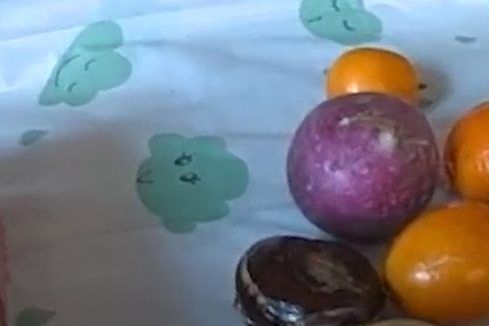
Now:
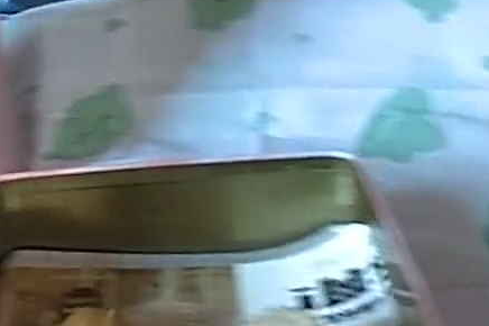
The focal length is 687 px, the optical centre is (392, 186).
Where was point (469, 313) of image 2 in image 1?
[94, 265]
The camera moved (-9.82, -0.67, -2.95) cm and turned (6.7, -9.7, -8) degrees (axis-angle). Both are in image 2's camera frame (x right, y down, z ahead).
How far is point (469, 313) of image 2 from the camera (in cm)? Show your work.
Match in image 1: (94, 265)
Lens distortion: too large to triangulate
Depth ≈ 25.9 cm
